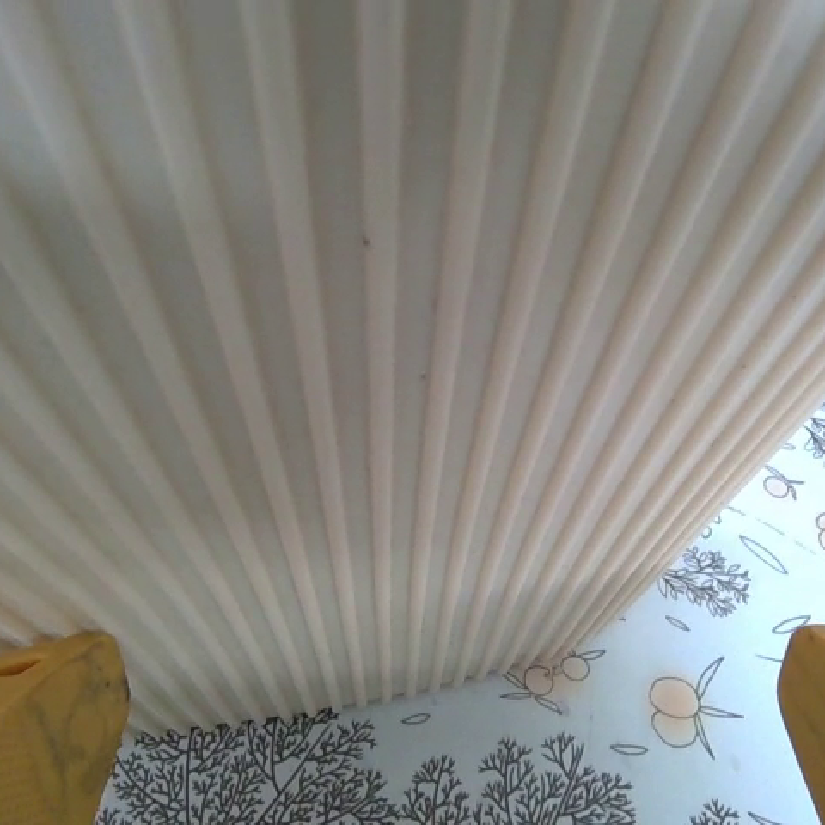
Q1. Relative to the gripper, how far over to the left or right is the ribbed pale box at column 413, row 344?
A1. 0.4 cm left

